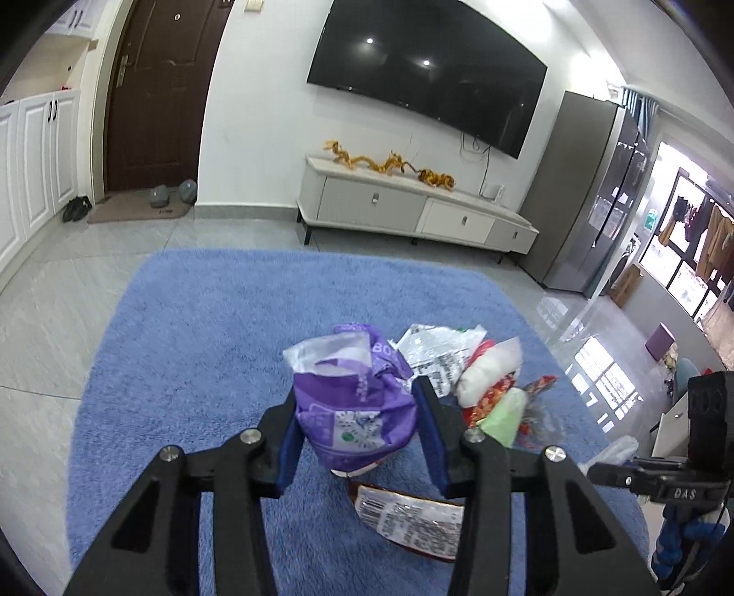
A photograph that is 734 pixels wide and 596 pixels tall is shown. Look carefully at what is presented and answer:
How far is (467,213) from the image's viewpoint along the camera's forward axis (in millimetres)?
1631

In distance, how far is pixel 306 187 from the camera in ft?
4.524

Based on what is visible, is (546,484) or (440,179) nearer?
(546,484)

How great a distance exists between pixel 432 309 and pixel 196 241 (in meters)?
1.284

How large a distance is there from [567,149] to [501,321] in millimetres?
2271

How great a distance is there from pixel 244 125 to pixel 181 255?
4.109ft

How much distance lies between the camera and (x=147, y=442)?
14.9 centimetres

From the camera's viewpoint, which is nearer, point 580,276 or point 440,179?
point 440,179

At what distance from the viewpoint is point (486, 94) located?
1287mm

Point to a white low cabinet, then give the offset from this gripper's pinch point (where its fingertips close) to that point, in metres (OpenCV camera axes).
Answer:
(413, 215), offset (0.284, -0.567, 1.389)

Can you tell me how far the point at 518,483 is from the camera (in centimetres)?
6.2

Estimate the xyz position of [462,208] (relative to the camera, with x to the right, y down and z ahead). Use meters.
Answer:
(0.615, -0.623, 1.596)

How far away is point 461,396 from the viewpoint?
0.241m

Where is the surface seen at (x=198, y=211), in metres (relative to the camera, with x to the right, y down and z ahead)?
(-0.947, -0.561, 1.351)

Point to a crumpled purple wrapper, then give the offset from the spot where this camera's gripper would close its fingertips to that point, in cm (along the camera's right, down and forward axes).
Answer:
(355,404), offset (-0.2, -0.3, -4.1)

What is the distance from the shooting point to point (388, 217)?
148.1 centimetres

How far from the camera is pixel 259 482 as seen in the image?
0.062 metres

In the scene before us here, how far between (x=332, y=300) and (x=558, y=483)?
30.4 centimetres

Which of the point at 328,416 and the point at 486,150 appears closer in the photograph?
the point at 328,416
